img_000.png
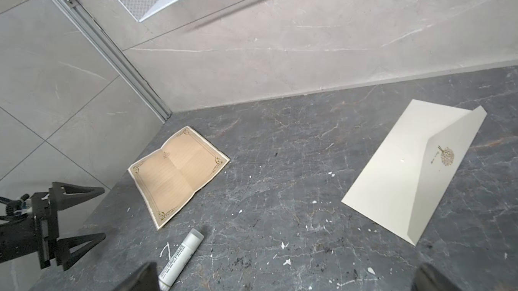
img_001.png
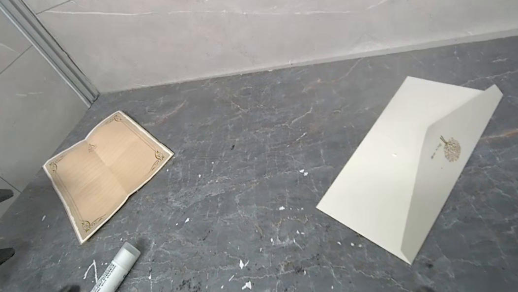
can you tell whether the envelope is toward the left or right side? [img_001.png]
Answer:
Right.
